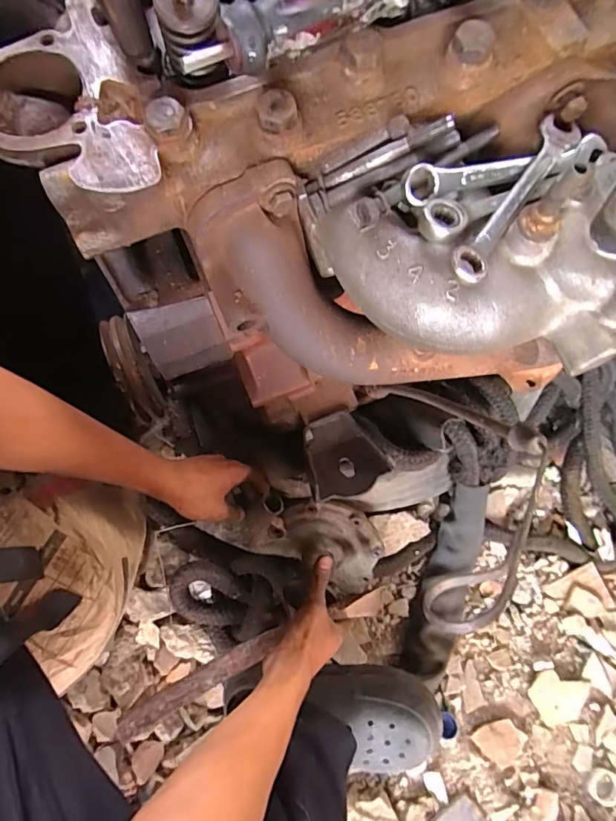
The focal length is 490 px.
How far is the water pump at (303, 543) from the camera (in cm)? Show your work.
Opposite edges: (203, 522), (353, 595)
Real span ≈ 22.2 cm
Apparent span = sqrt((353 - 203)^2 + (595 - 522)^2) = 167 px
Depth = focal length * real span / apparent span = 490 * 22.2 / 167 = 65.1 cm
